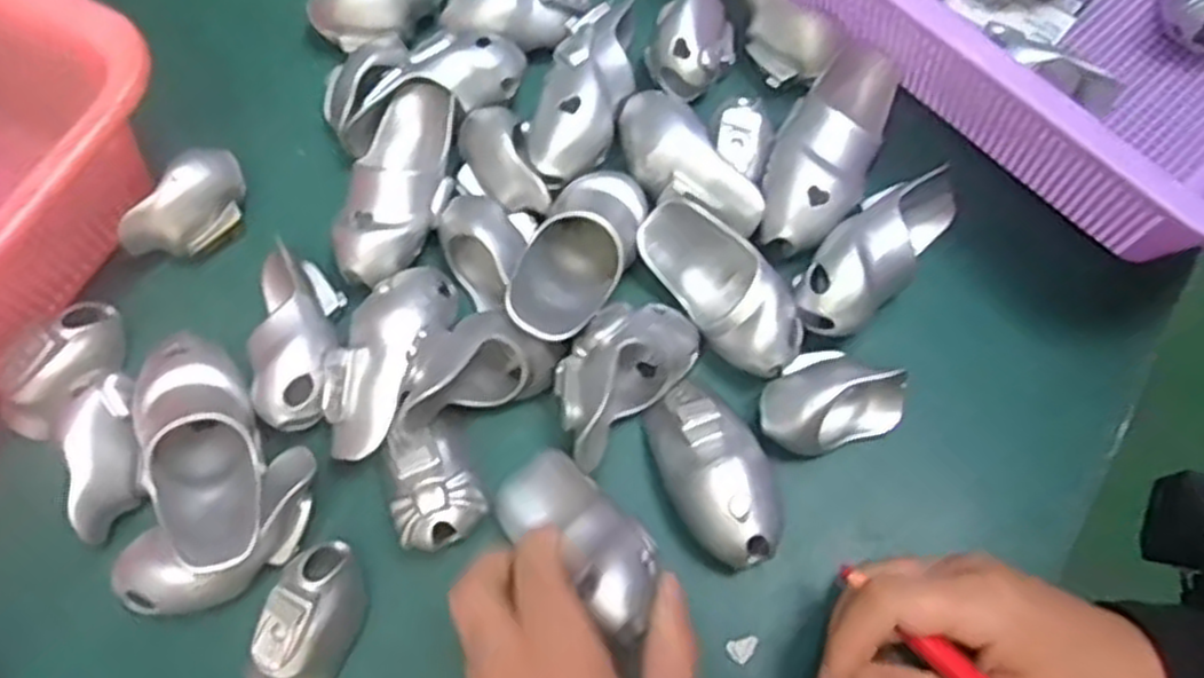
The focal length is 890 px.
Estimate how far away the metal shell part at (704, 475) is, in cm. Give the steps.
Edge pixels: (668, 390), (765, 560)
Real span ~ 7.4 cm
Apparent span = sqrt((765 - 668)**2 + (560 - 390)**2) = 196 px
Distance from the camera = focal length * real span / apparent span = 890 * 7.4 / 196 = 33.6 cm
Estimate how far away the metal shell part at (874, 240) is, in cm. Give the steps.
Edge pixels: (801, 319), (950, 182)
Real span ~ 8.3 cm
Apparent span = sqrt((950 - 801)**2 + (319 - 182)**2) = 202 px
Distance from the camera = focal length * real span / apparent span = 890 * 8.3 / 202 = 36.6 cm
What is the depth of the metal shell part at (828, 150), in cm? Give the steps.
Edge pixels: (860, 43), (786, 258)
Real span ~ 9.7 cm
Apparent span = sqrt((860 - 786)**2 + (258 - 43)**2) = 227 px
Distance from the camera = focal length * real span / apparent span = 890 * 9.7 / 227 = 38.0 cm
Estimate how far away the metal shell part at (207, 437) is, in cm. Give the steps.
Edge pixels: (178, 332), (220, 570)
Real span ~ 9.2 cm
Apparent span = sqrt((220 - 178)**2 + (570 - 332)**2) = 242 px
Distance from the camera = focal length * real span / apparent span = 890 * 9.2 / 242 = 33.8 cm
